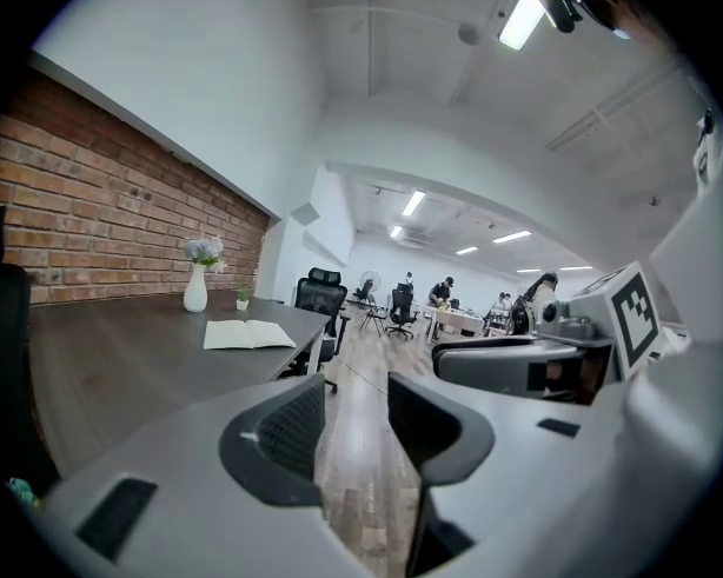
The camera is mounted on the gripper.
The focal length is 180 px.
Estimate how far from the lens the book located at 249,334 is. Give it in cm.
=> 54.9 cm
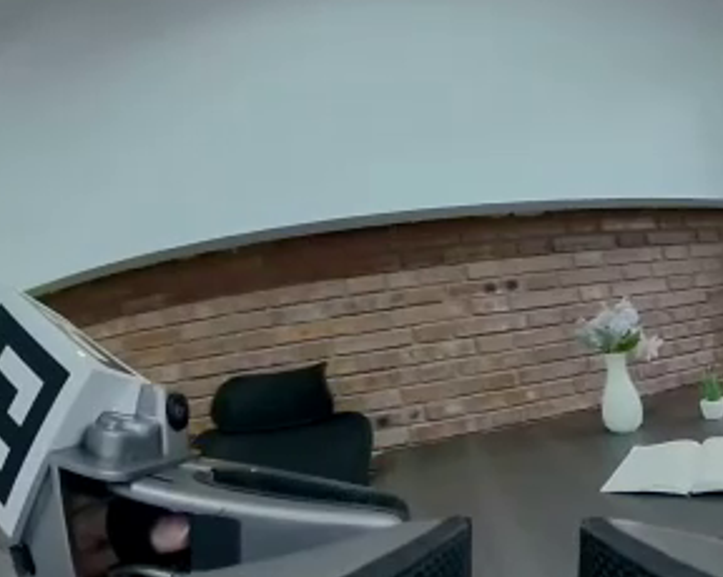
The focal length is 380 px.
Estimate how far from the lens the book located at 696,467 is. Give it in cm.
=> 40.9 cm
